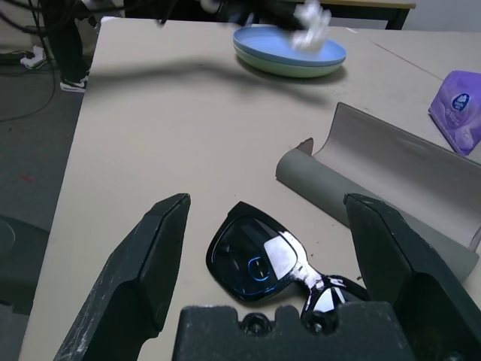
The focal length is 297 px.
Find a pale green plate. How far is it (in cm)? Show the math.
Pixel: (290, 68)
Endpoints: (239, 57), (332, 72)
Apparent span = sqrt((332 - 239)^2 + (72 - 57)^2) = 94 px
Actual span ≈ 14.9 cm
Depth = focal length * actual span / apparent span = 297 * 14.9 / 94 = 47.1 cm
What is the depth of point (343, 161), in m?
0.30
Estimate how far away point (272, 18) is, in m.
0.34
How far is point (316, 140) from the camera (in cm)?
32.4
